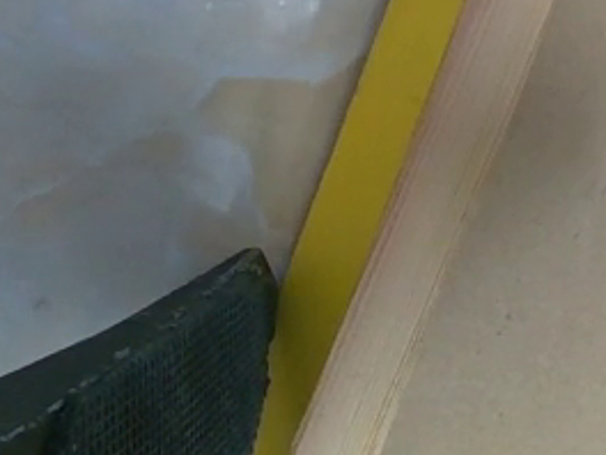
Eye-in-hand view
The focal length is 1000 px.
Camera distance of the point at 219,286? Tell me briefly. The depth of the point at 219,286 is 13.6cm.
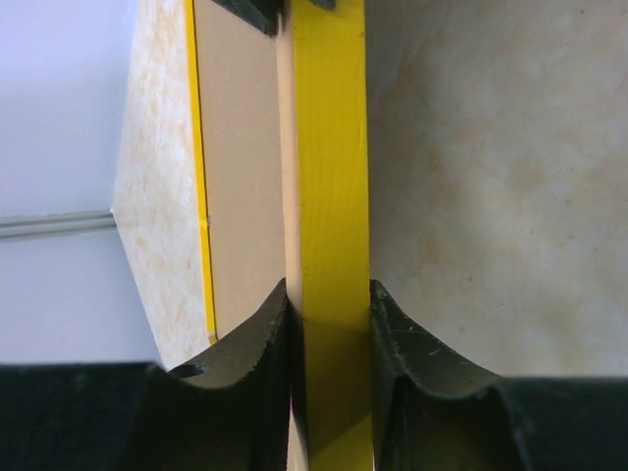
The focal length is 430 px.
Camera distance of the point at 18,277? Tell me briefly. The depth of the point at 18,277 is 74.3cm.
